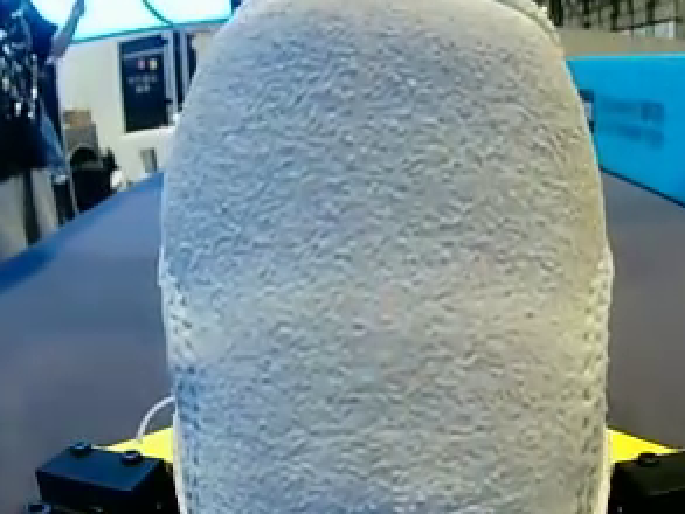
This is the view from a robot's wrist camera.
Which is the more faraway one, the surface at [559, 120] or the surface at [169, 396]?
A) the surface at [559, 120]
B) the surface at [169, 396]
B)
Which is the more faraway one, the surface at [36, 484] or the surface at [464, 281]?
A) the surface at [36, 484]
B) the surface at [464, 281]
A)
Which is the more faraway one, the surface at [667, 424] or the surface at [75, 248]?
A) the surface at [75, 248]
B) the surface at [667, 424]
A)
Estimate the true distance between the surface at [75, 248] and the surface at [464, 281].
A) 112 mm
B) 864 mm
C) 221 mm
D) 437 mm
D)
